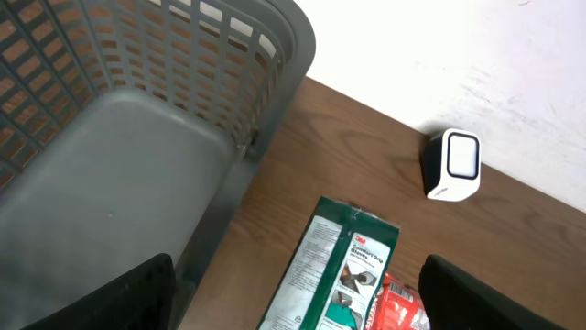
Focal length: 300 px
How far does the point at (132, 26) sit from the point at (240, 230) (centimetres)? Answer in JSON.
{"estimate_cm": 30.7}
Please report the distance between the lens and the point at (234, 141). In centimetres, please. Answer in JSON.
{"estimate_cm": 46.5}
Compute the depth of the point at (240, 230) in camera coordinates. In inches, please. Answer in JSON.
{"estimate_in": 18.1}
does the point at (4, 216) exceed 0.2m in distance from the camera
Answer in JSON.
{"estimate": true}
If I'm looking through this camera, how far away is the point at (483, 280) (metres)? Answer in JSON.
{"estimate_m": 0.545}
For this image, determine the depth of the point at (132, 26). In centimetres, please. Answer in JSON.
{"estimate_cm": 34.9}
